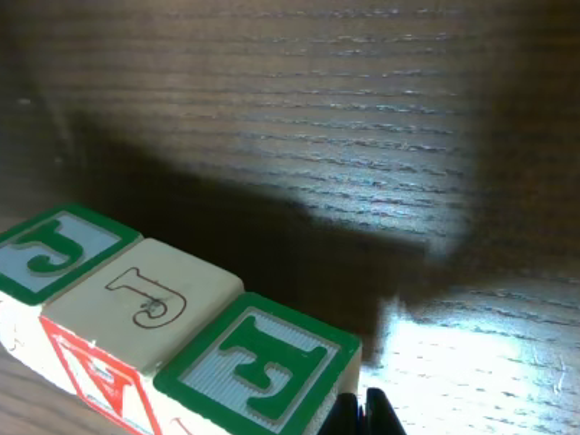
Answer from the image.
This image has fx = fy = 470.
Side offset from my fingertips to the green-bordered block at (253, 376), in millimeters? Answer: left: 18 mm
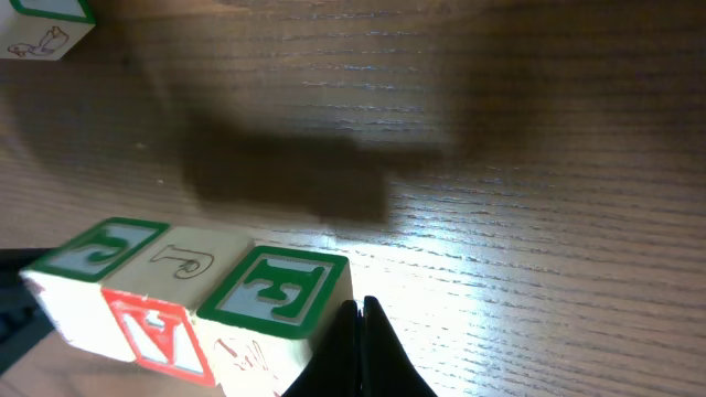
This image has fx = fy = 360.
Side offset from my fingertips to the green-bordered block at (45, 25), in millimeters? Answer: left: 114 mm
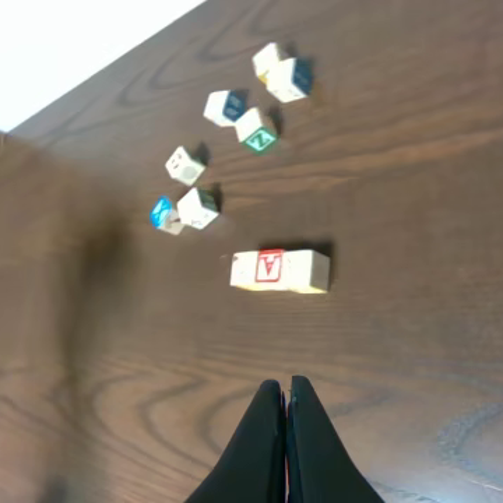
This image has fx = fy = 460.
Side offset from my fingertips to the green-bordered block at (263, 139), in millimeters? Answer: left: 17 mm
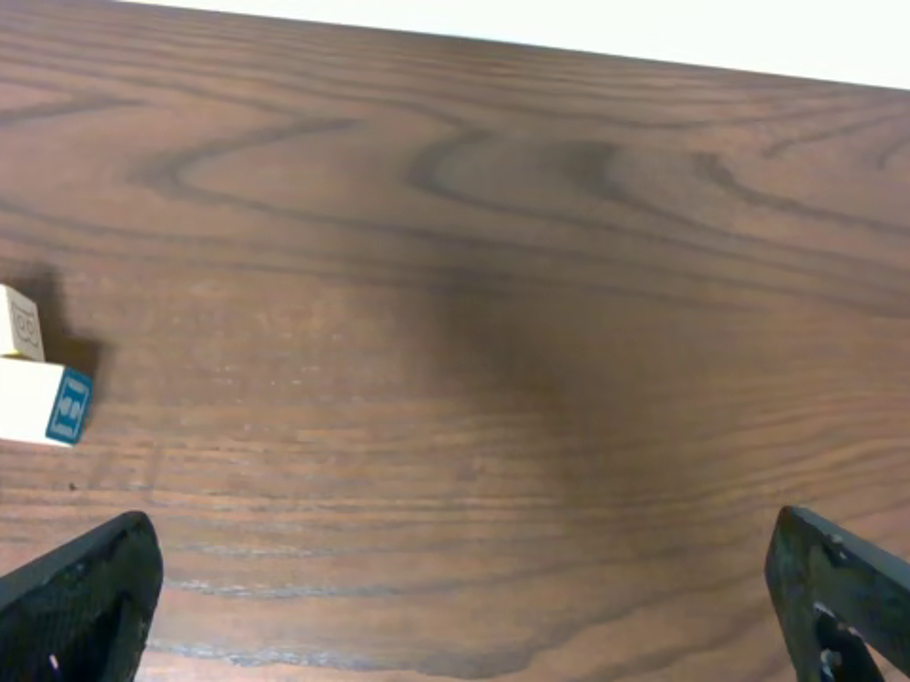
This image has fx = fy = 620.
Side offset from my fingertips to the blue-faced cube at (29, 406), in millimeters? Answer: left: 168 mm
